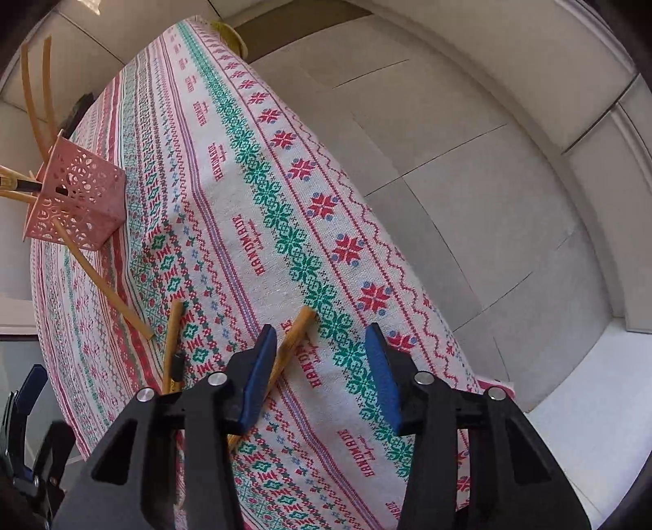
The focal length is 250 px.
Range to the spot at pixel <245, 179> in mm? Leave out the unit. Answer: 148
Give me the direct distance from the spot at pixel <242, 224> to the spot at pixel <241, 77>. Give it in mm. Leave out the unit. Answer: 150
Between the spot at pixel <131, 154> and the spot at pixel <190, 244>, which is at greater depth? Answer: spot at pixel <131, 154>
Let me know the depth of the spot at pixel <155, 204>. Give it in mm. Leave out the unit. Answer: 170
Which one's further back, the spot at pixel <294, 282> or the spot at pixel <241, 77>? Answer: spot at pixel <241, 77>
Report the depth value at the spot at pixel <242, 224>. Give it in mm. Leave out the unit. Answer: 145
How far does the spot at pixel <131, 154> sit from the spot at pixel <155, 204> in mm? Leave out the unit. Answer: 102
